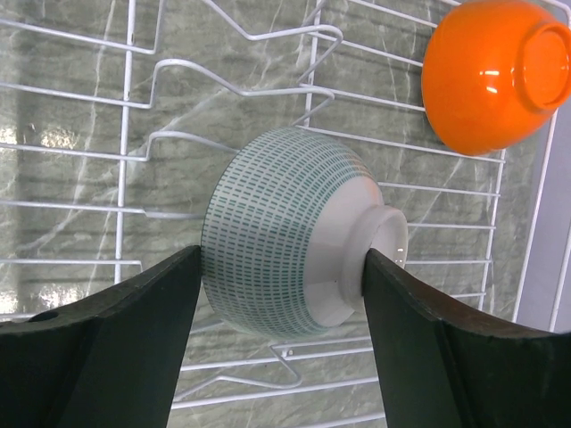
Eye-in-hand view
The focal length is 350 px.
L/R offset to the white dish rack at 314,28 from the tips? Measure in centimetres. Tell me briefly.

Looks like 1.9 cm right.

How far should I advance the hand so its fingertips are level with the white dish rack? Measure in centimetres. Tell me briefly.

17.1 cm.

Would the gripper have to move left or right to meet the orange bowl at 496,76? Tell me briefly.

Going by the photo, right.

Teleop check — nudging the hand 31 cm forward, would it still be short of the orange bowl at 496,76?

no

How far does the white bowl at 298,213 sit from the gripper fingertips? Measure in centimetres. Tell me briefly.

About 2.6 cm from the white bowl at 298,213.

